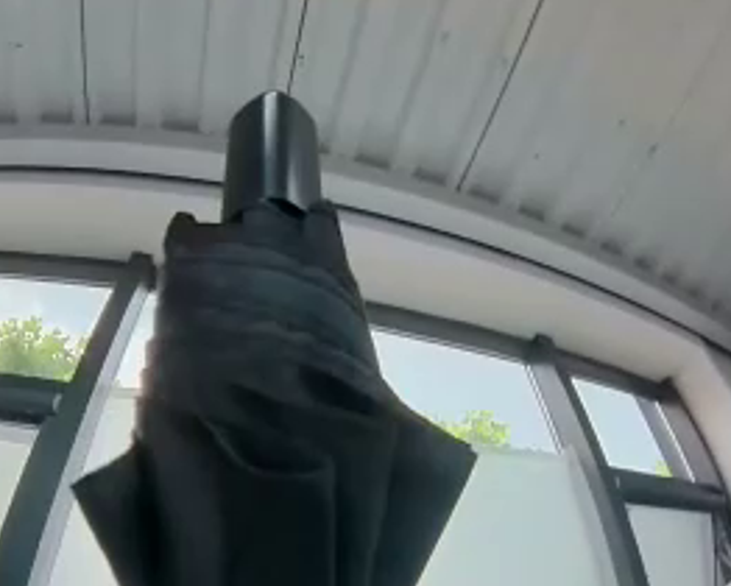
1. Does this frame include the umbrella? Format: JSON
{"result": true}
2. In this picture, how far from the camera is the point at (297, 383) (feet)? Format: JSON
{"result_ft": 0.3}
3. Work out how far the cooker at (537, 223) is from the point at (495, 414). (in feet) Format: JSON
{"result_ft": null}
